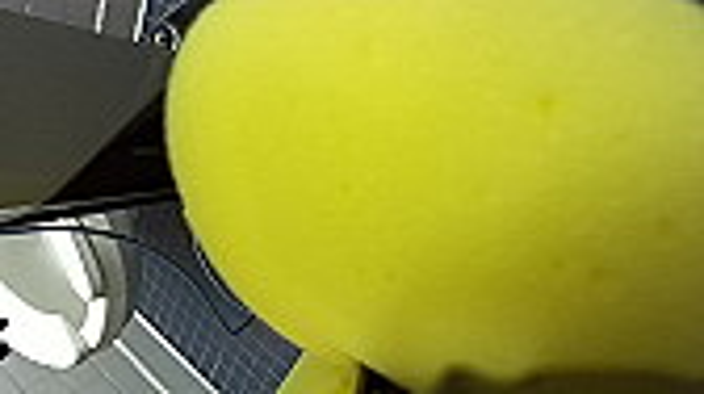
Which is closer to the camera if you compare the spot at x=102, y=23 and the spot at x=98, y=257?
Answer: the spot at x=98, y=257
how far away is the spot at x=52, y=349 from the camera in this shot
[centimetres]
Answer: 54.3 cm
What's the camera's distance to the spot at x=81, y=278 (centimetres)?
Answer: 49.4 cm
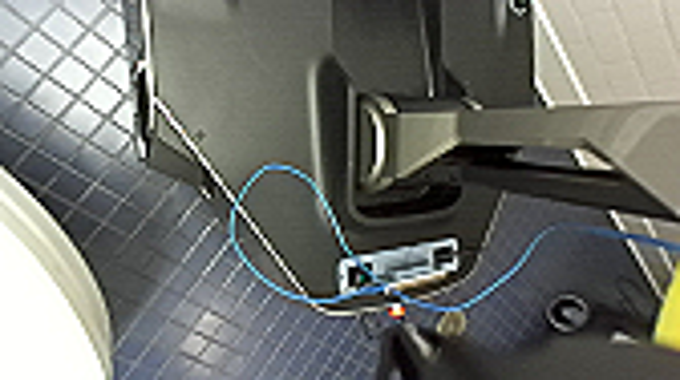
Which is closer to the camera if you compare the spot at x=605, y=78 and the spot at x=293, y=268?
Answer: the spot at x=293, y=268
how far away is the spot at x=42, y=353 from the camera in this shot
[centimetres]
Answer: 28.7 cm
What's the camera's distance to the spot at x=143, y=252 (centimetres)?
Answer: 67.3 cm
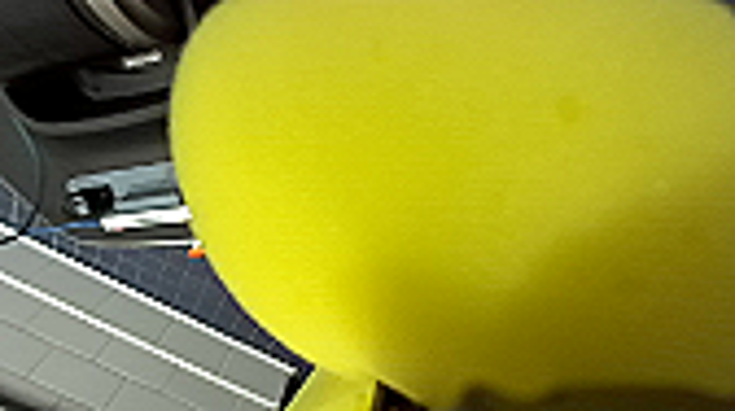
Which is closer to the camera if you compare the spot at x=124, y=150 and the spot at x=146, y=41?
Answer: the spot at x=146, y=41
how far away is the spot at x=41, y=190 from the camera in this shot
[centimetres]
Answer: 39.6 cm
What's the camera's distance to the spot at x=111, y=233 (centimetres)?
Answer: 39.6 cm
